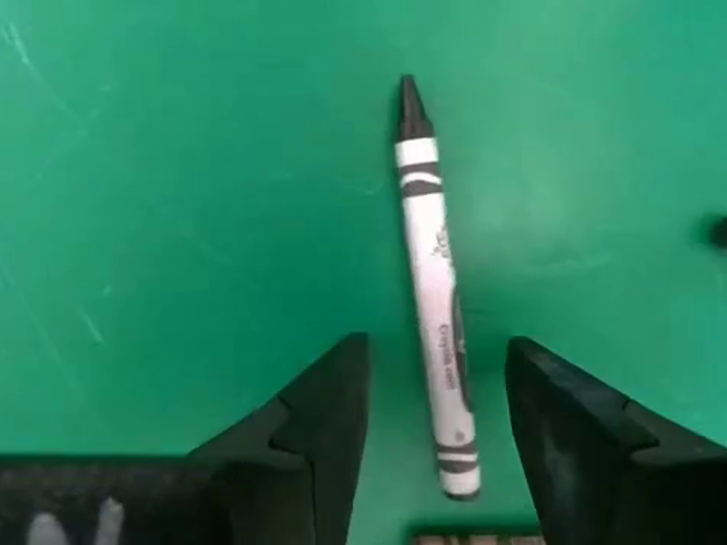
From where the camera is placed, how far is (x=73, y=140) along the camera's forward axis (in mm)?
99

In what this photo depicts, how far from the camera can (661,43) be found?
4.14 inches

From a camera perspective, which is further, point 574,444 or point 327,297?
point 327,297

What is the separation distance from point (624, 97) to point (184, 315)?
0.350 ft

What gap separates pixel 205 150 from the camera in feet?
0.333

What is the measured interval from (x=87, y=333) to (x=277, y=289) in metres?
0.040

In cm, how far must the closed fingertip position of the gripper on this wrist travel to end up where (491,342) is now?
1.4

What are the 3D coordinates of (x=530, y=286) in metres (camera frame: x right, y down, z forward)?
(0.037, 0.003, 0.108)

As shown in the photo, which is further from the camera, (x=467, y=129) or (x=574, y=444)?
(x=467, y=129)

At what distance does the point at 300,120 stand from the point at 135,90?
3.3 centimetres

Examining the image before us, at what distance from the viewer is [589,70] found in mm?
105

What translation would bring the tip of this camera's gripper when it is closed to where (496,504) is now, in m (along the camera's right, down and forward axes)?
(0.016, 0.035, 0.003)

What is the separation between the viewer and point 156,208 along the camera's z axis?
0.102 meters

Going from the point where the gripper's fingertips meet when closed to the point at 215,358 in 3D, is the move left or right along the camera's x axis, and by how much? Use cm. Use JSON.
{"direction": "left", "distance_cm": 4.6}

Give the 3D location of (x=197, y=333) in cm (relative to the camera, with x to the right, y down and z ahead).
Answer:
(-3.5, 1.3, 10.4)

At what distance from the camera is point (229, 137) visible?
102 mm

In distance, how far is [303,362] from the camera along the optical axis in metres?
0.107

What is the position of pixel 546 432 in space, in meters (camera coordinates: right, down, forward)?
(0.029, 0.025, 0.076)

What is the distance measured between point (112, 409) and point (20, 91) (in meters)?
0.066

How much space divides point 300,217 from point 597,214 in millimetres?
66

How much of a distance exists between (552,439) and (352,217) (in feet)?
0.190

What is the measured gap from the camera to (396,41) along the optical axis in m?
0.102

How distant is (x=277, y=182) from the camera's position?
0.103m

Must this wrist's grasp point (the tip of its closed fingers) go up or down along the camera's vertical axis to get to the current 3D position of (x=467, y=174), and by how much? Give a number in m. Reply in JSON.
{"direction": "up", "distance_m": 0.040}
